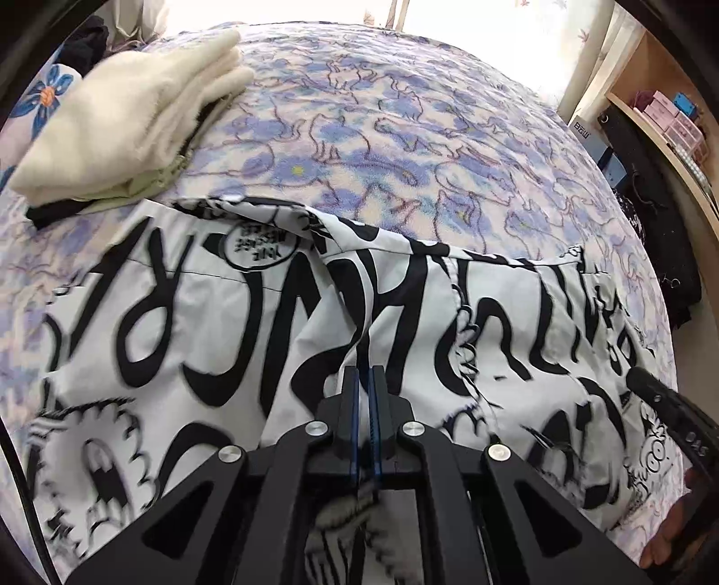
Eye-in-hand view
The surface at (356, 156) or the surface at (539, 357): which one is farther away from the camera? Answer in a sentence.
Of the surface at (356, 156) and the surface at (539, 357), the more distant from the viewpoint is the surface at (356, 156).
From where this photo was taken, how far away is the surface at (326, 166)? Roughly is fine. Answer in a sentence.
The distance from the camera to the surface at (326, 166) is 241 millimetres.
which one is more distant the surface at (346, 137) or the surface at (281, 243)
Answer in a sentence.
Of the pair the surface at (346, 137) and the surface at (281, 243), the one farther out is the surface at (346, 137).
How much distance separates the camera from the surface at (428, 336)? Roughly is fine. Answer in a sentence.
Seen from the camera, the surface at (428, 336) lies at a depth of 154 millimetres.
